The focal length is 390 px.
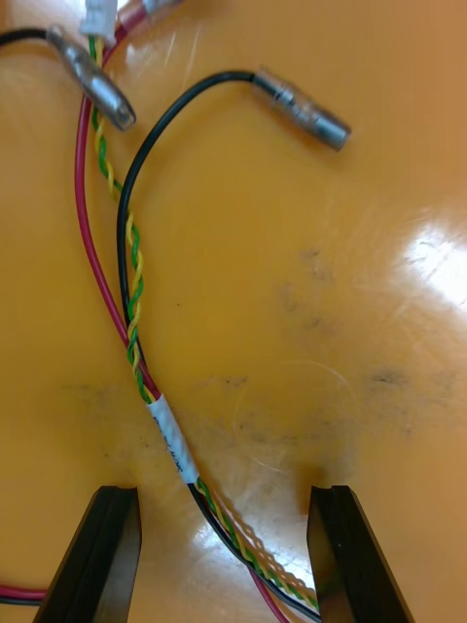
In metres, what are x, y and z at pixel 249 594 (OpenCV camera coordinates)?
(0.007, 0.083, 0.112)

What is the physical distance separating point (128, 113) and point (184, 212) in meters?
0.02

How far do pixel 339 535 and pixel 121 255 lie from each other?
0.257ft

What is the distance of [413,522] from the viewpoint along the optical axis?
10.8cm

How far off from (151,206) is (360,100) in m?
0.05

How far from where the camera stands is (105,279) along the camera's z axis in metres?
0.09

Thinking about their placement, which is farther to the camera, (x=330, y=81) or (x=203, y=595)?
(x=203, y=595)

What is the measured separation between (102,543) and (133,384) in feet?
0.11

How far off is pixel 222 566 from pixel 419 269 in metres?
0.10

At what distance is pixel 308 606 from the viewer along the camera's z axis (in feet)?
0.37

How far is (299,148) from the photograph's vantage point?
0.273 feet

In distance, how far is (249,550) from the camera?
107 millimetres

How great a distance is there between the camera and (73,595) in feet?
0.23

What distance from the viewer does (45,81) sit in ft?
0.26

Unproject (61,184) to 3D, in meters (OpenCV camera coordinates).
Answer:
(-0.035, -0.028, 0.083)

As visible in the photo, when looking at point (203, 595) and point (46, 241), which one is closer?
point (46, 241)

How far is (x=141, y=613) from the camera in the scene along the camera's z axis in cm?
11.2

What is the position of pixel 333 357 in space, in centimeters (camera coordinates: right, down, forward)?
(2.7, 1.2, 9.5)

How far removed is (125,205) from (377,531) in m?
0.11

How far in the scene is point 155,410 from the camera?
94 millimetres
